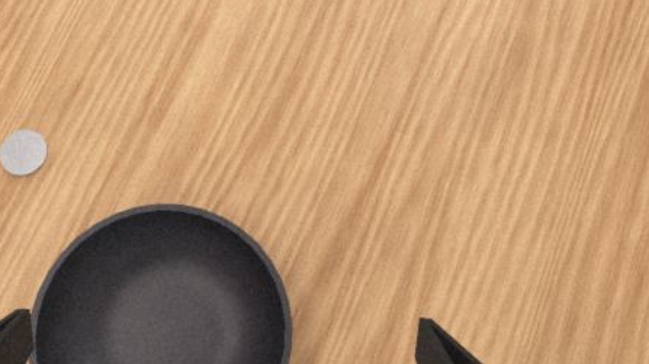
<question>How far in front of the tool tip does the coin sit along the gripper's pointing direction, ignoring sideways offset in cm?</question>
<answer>About 14.0 cm</answer>
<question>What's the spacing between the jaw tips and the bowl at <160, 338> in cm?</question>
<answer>About 10.8 cm</answer>
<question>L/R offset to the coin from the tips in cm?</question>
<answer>Left by 10.6 cm</answer>
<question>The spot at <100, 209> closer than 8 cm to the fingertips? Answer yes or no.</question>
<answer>No</answer>
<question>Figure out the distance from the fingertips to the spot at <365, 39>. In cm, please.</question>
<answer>About 19.5 cm</answer>
